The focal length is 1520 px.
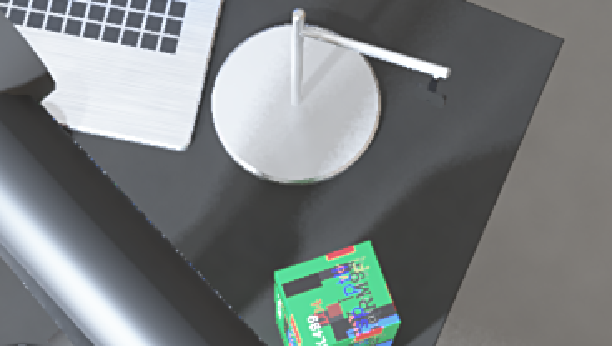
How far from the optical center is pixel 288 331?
1.28 meters

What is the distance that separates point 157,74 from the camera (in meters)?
1.45

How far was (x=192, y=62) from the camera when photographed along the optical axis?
4.774ft

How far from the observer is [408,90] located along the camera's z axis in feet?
4.80

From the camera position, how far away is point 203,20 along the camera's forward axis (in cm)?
146.7

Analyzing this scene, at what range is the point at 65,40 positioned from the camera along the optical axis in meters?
1.46

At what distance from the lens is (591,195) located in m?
2.23

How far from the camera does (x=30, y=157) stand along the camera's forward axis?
2.288 ft

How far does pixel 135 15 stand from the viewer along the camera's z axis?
1466mm
